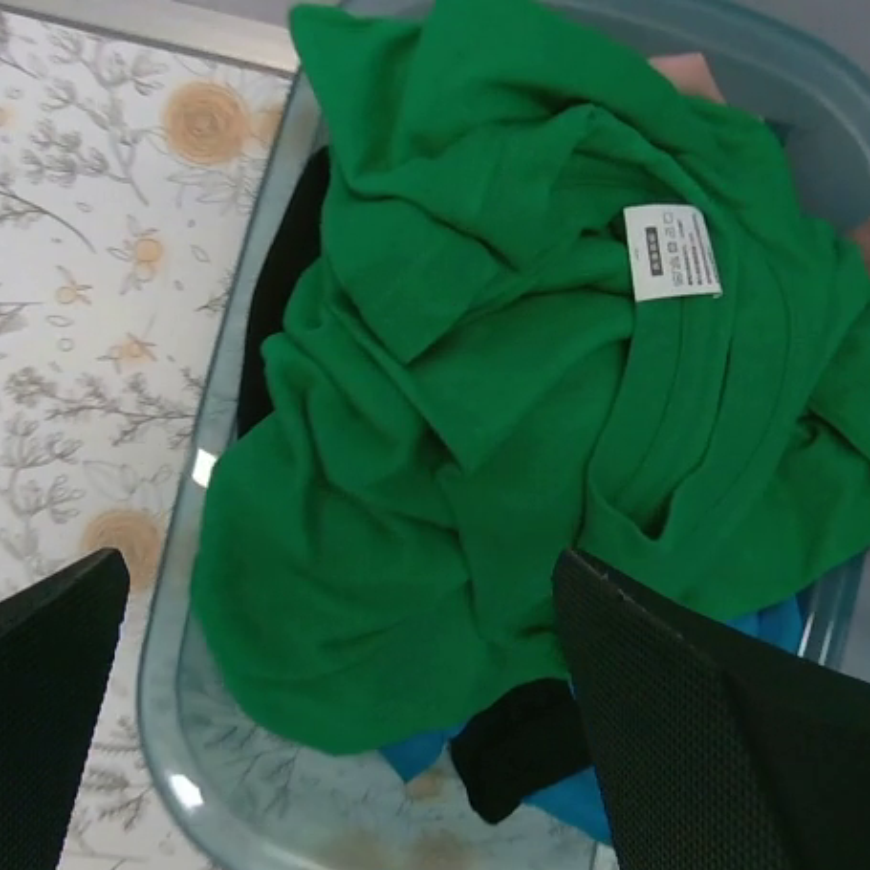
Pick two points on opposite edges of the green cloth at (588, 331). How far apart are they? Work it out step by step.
Physical span ≈ 22.9 cm
Edge pixels: (526, 680), (638, 55)
Span in pixels = √((638 − 526)² + (680 − 55)²) = 635 px
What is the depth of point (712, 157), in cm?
26.1
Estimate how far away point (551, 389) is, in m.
0.228
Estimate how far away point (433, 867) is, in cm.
34.8
